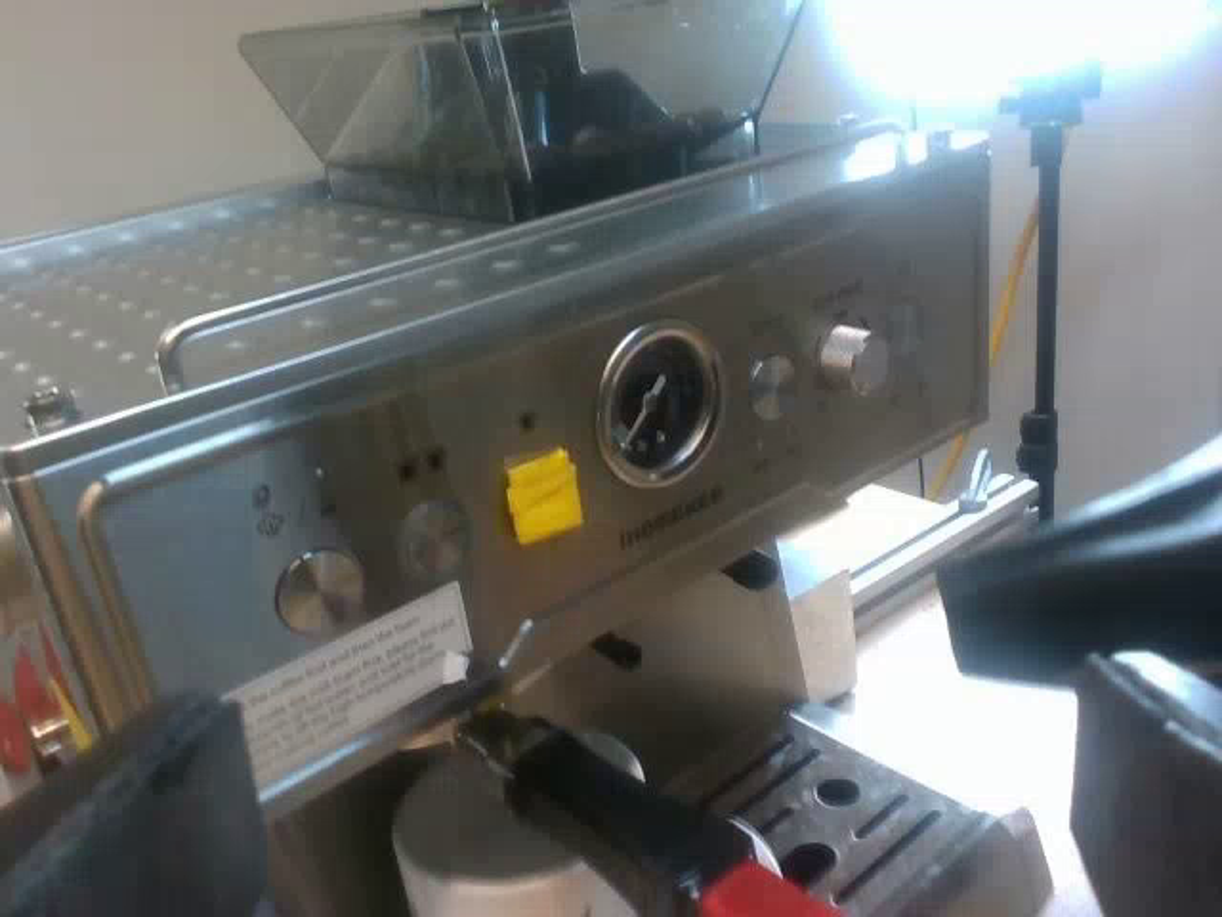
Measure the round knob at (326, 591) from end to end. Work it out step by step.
Physical size ≈ 1.9 cm
Opposite edges: (275, 596), (362, 588)
Apparent size = √((362 - 275)² + (596 - 588)²) = 87 px
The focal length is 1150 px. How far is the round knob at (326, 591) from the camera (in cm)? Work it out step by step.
Depth = focal length × physical size / apparent size = 1150 × 1.9 / 87 = 25.1 cm
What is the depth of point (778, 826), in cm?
47.4
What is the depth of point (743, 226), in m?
0.314
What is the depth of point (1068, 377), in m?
1.546
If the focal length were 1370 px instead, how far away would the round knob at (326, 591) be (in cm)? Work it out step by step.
Depth = focal length × physical size / apparent size = 1370 × 1.9 / 87 = 29.9 cm
